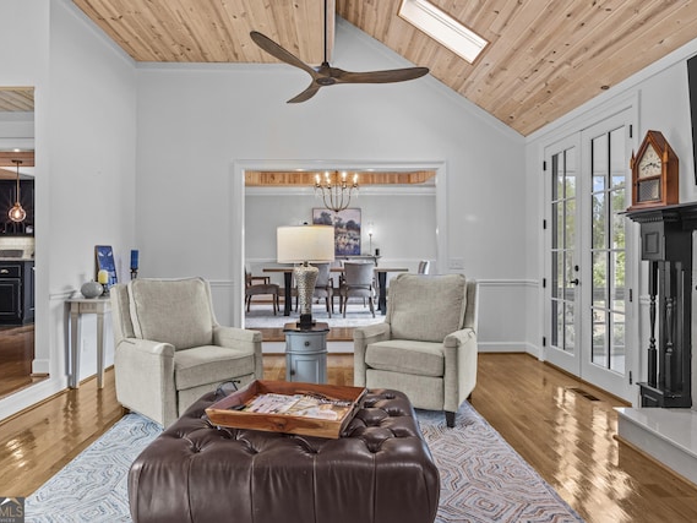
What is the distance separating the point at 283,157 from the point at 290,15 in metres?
1.46

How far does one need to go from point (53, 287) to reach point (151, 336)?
3.69ft

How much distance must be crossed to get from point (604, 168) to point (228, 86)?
149 inches

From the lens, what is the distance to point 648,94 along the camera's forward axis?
3.50 m

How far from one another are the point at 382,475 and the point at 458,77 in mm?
4456

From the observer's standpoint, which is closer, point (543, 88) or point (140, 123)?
point (543, 88)

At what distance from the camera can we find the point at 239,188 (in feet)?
17.9

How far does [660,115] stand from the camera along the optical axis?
3.37 m

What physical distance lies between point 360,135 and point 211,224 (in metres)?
1.89

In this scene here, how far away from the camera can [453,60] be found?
484cm

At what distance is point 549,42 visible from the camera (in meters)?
3.77

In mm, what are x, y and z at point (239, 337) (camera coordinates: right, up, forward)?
(-757, -527, 3491)

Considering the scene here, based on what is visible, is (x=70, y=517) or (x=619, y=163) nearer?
(x=70, y=517)

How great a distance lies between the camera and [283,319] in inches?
314

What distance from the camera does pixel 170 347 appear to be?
301 centimetres

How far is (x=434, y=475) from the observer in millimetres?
1630

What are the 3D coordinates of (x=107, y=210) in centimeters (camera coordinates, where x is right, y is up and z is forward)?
(-230, 49, 476)

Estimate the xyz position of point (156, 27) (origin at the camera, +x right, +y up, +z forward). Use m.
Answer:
(-1.75, 2.13, 4.57)

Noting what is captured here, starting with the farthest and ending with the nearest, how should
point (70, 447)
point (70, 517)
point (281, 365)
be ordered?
point (281, 365) → point (70, 447) → point (70, 517)

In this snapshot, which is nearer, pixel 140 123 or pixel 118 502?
pixel 118 502

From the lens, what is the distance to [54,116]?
3867 millimetres

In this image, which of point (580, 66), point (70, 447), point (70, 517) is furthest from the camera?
point (580, 66)

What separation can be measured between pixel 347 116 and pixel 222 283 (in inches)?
88.8
